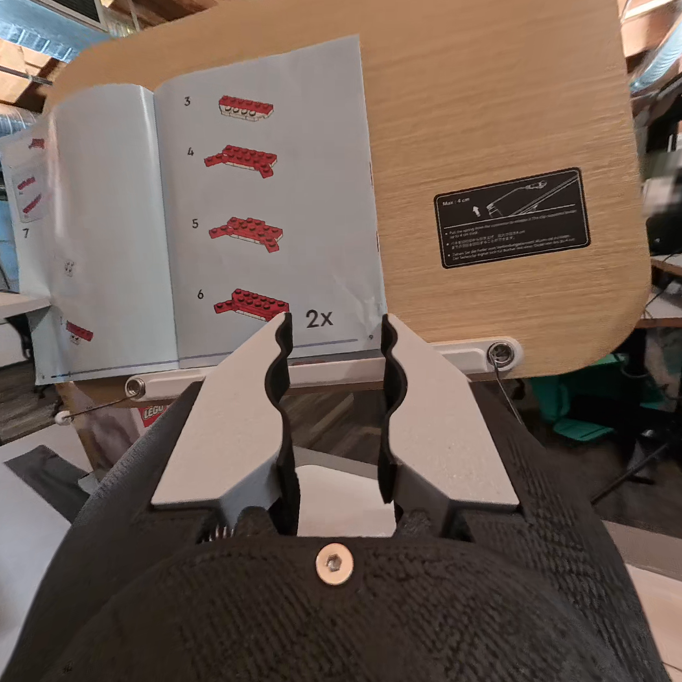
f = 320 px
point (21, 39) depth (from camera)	1.95 m
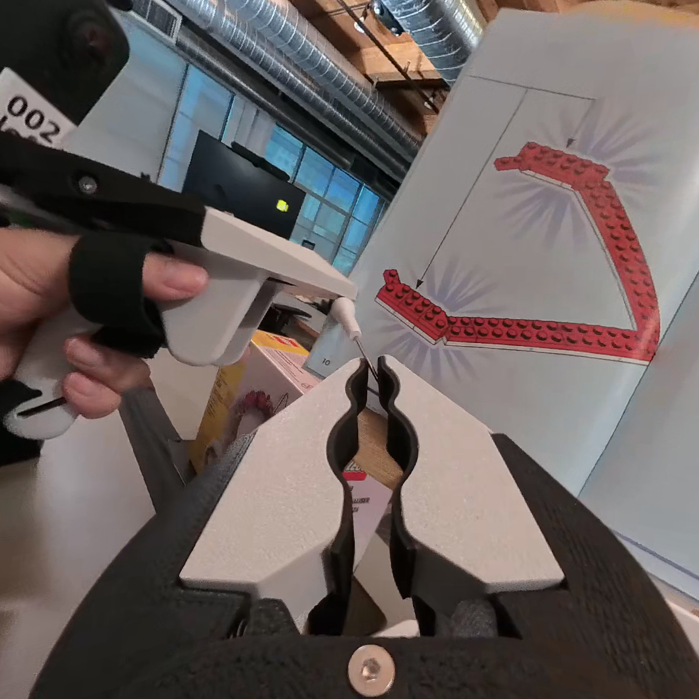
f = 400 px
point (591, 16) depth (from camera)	0.18 m
